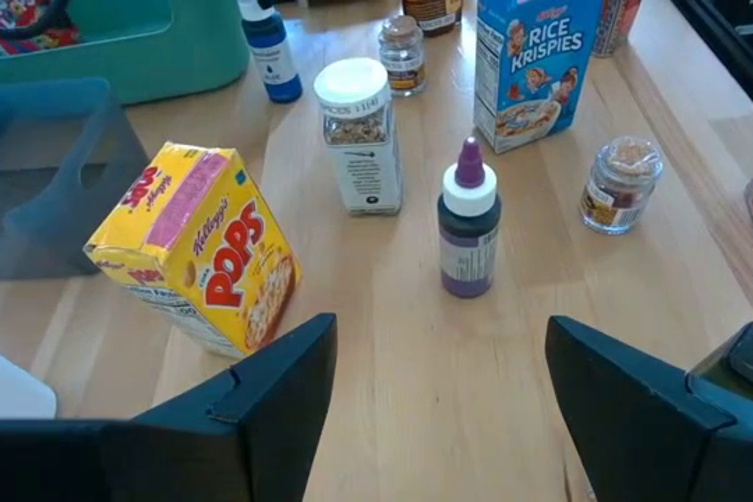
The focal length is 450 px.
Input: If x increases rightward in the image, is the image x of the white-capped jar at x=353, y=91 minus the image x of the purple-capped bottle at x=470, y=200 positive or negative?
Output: negative
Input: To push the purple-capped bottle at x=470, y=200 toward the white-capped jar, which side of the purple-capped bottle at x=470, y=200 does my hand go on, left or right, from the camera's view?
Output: right
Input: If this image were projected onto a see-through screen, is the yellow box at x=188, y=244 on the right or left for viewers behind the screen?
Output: right
